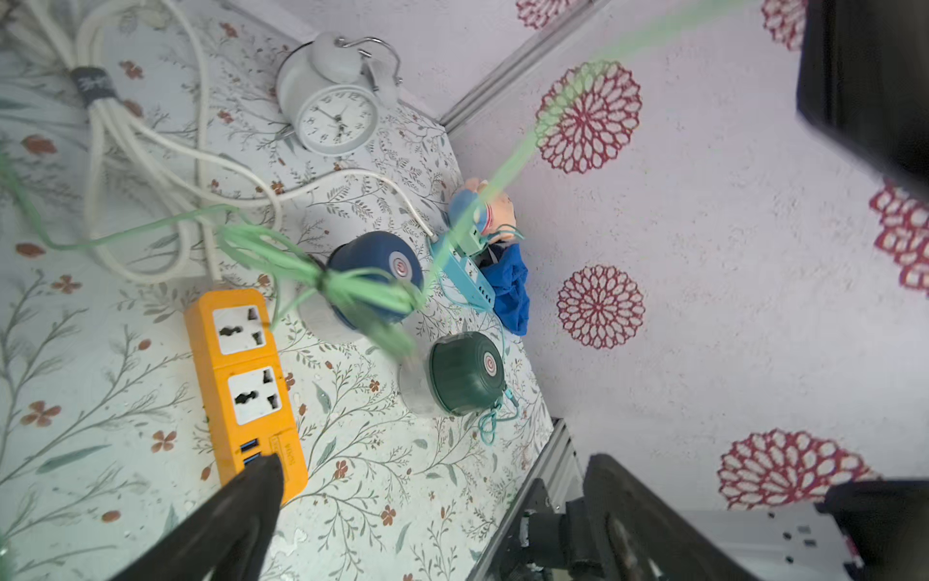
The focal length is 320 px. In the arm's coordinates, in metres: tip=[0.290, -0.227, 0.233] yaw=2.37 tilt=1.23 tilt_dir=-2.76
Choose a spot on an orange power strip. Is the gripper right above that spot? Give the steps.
Orange power strip: at (243, 388)
Where the gripper would land: (189, 495)
Offset right in the picture ~ 0.003 m
Offset up in the picture ~ 0.064 m
Picture right, in the arm's axes = (cos(yaw), sin(yaw)) = (cos(2.37), sin(2.37)) = (-0.717, 0.697)
Picture up, in the arm's axes = (-sin(yaw), cos(yaw)) = (-0.697, -0.717)
Move = offset right * picture right + offset up * picture up = 0.003 * (-0.717, 0.697) + 0.064 * (-0.697, -0.717) = (-0.047, -0.044) m
Goal = tip + move = (0.290, -0.227) + (-0.047, -0.044) = (0.243, -0.271) m
Distance to move = sqrt((-0.047)**2 + (-0.044)**2) = 0.064 m
Lined up (within 0.02 m)? 0.064 >= 0.02, so no
